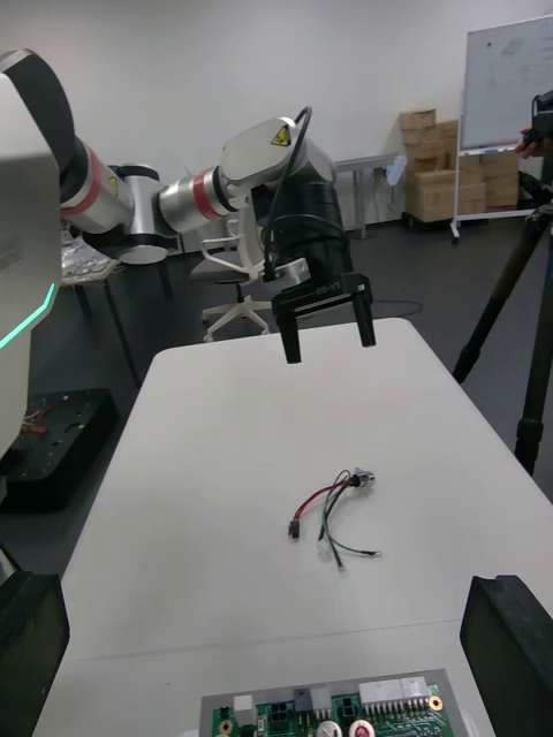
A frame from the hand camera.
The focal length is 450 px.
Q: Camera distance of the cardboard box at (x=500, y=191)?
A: 180.1 inches
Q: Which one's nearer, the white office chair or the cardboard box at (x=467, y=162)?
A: the white office chair
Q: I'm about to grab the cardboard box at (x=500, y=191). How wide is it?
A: 12.6 inches
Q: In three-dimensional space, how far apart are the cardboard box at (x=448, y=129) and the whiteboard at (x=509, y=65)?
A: 27.9 inches
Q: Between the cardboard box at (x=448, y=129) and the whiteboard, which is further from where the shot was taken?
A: the cardboard box
